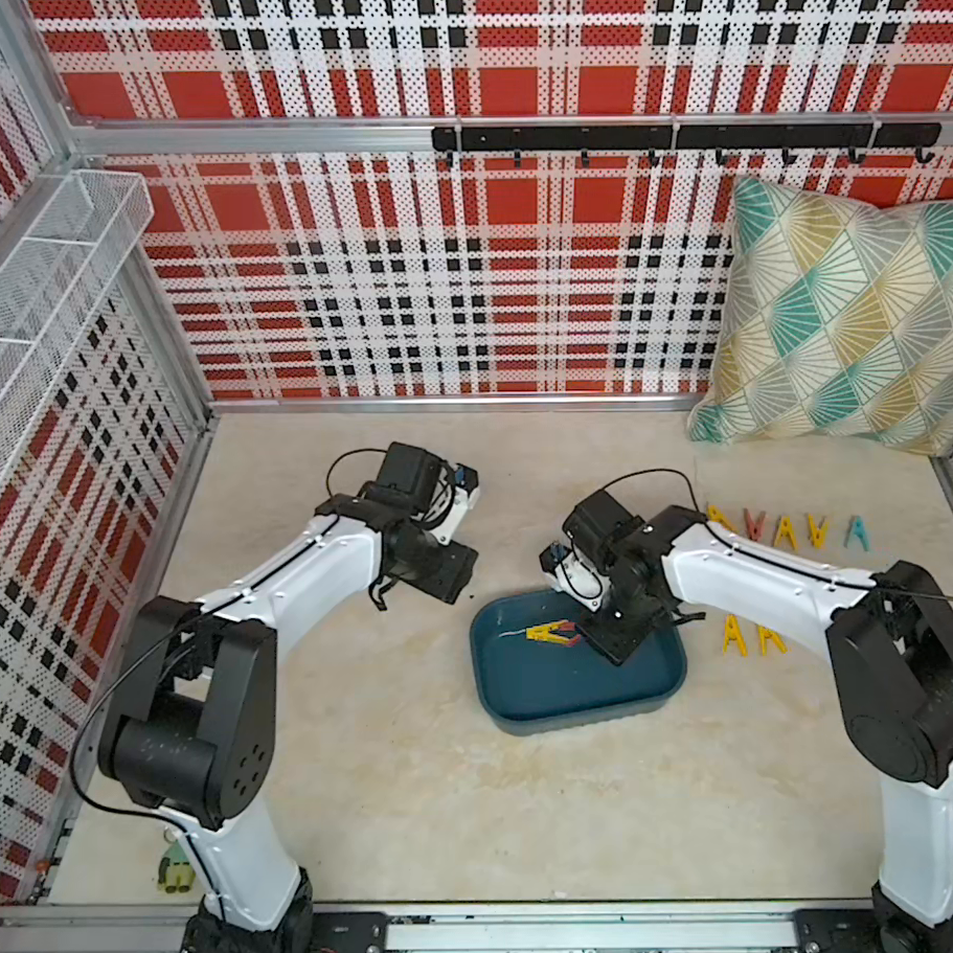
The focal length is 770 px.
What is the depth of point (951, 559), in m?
1.069
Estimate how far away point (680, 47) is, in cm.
86.3
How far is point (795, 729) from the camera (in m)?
0.901
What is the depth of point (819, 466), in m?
1.147
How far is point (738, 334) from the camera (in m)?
1.038
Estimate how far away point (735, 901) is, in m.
0.791
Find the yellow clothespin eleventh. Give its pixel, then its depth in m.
(734, 638), 0.967 m
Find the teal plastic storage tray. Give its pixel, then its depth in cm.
(528, 677), 94.7 cm
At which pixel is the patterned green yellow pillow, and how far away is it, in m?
(839, 318), 0.957 m
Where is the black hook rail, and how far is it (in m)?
(770, 138), 0.923 m
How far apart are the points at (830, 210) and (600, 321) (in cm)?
37.6
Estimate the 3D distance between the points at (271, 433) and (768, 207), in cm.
81.2
